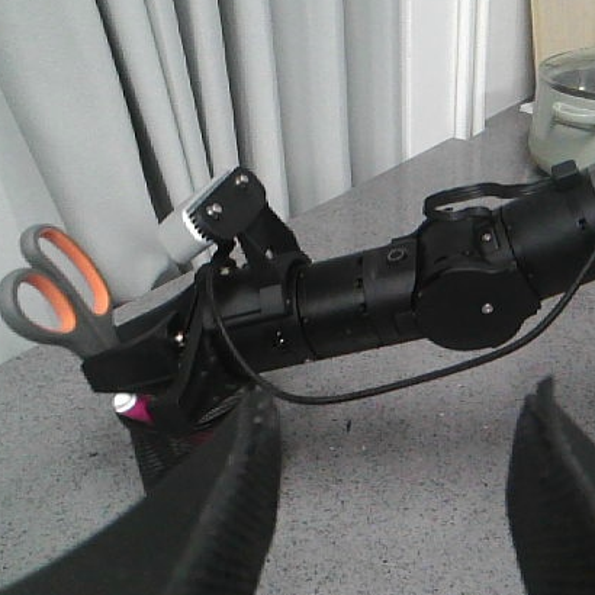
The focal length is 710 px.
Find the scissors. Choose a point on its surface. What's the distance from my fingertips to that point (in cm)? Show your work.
Where the fingertips would meet: pixel (397, 443), depth ≈ 11.6 cm
Scissors: pixel (84, 330), depth ≈ 40.9 cm
Ahead = object depth - fingertip depth = 40.9 - 11.6 = 29.3 cm
Right of the fingertips ≈ -17.8 cm
Down from the fingertips ≈ 1.8 cm
Straight-line distance = √(ahead² + right² + down²) = √(29.3² + (-17.8)² + 1.8²) = 34.3 cm
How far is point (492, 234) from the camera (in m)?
0.364
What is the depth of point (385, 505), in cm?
49.9
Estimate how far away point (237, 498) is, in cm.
8.5
